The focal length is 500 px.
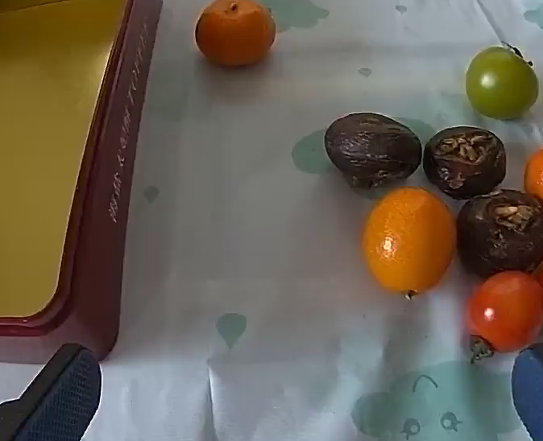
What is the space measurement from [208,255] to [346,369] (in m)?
0.071

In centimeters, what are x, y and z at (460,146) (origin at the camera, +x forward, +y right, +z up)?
(19.9, 8.0, 3.1)

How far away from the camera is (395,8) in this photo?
0.279 meters

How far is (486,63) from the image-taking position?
217 millimetres

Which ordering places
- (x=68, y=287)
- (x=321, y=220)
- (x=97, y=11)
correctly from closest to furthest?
1. (x=68, y=287)
2. (x=321, y=220)
3. (x=97, y=11)

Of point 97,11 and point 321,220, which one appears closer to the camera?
point 321,220

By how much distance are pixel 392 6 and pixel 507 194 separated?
0.156 metres

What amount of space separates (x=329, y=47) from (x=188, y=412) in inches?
7.84

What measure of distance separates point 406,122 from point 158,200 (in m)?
0.124

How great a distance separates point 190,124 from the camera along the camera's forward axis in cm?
23.6

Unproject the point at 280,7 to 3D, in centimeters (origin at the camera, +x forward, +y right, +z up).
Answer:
(28.0, 0.4, 12.8)

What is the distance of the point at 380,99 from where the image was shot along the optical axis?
24.2cm

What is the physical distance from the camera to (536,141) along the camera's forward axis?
0.228 metres

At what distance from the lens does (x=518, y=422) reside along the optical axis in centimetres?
16.3

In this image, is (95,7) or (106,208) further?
(95,7)

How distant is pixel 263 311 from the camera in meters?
0.190

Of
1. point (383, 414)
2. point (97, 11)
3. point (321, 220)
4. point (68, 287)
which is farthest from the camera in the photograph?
point (97, 11)

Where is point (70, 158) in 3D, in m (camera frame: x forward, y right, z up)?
(0.229, -0.099, 0.030)

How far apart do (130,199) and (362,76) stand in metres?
0.133

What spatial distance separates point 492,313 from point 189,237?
0.124 meters

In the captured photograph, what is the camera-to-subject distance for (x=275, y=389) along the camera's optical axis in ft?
0.573

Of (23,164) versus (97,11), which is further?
(97,11)

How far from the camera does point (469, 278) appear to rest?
193 millimetres
